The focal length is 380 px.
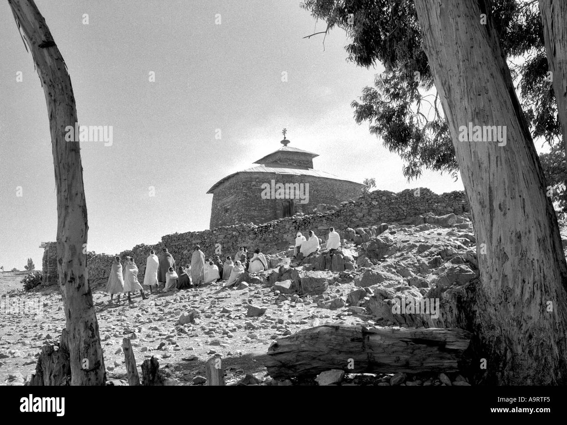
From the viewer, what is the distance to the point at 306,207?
23260 mm

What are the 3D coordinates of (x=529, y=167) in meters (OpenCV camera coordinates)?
(2.44, -0.44, 3.73)

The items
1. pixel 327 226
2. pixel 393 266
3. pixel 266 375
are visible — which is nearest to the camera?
pixel 266 375

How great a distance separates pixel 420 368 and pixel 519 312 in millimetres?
1067

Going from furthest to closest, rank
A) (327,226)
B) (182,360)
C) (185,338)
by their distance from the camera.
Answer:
(327,226) → (185,338) → (182,360)

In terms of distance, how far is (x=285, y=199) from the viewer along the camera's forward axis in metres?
23.5

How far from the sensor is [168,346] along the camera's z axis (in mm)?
5906

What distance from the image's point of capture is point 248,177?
22.9 metres

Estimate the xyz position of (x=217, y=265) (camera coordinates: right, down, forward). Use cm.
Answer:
(-245, 199, 1413)

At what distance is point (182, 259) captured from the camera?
62.8ft

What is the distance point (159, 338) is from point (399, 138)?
722cm

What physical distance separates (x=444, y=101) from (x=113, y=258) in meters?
22.8

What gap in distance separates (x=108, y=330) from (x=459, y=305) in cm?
640

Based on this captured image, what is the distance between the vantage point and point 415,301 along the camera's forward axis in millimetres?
6685

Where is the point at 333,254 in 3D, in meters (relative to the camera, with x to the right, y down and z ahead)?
(1.50, 1.24, 11.23)

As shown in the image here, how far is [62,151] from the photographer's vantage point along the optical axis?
3.57 m

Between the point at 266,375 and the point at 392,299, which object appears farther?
the point at 392,299

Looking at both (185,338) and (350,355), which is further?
(185,338)

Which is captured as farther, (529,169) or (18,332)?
(18,332)

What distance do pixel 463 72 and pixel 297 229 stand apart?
1345 centimetres

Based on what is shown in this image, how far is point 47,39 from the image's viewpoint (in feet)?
11.8

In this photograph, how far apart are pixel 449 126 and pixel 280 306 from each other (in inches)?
223

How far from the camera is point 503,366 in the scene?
3.55 m
